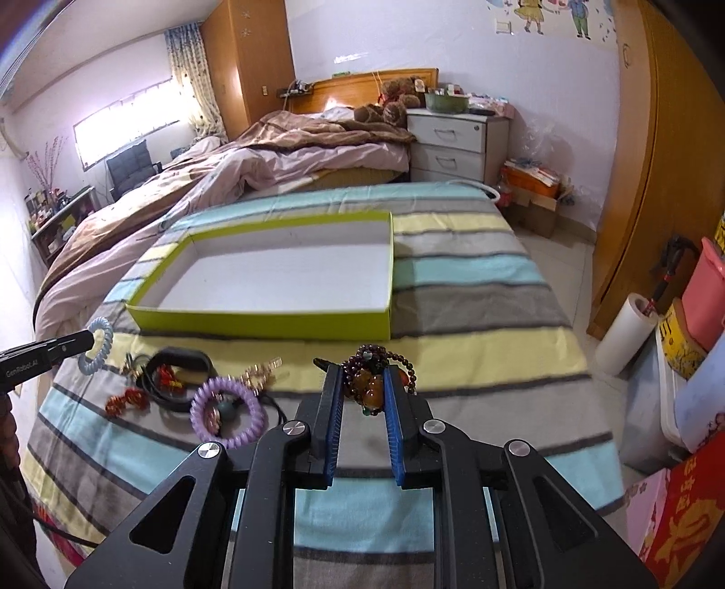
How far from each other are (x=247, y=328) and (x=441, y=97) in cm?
126.2

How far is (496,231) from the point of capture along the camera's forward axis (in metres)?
0.30

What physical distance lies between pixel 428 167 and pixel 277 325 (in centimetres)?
126.7

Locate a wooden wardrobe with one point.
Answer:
[657,181]

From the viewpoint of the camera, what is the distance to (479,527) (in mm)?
38

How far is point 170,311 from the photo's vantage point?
0.21 metres

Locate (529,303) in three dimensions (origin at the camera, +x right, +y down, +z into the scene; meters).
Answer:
(0.149, 0.000, 0.213)

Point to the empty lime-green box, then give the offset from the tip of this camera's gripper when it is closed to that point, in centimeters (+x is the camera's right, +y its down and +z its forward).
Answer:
[272, 320], offset (-6.6, -2.5, 7.1)

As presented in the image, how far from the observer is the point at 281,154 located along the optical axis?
0.94 meters

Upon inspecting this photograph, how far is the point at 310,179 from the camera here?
951mm

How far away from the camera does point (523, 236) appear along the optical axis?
1.21 meters

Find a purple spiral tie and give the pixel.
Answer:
(227,412)

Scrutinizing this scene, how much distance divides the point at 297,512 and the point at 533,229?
1536 mm

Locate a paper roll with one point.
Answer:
[623, 335]

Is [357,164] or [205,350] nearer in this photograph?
[205,350]

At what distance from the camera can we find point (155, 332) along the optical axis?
0.777ft

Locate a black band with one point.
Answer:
(181, 363)

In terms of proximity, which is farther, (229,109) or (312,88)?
(229,109)

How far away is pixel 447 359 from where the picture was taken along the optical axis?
0.616 ft

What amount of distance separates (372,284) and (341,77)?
2126mm

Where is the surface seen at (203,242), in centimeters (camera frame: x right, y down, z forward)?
(-21.6, -8.6, 33.5)

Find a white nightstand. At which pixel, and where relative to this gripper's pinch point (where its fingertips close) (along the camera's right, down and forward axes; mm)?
(453, 145), offset (414, -740, 915)
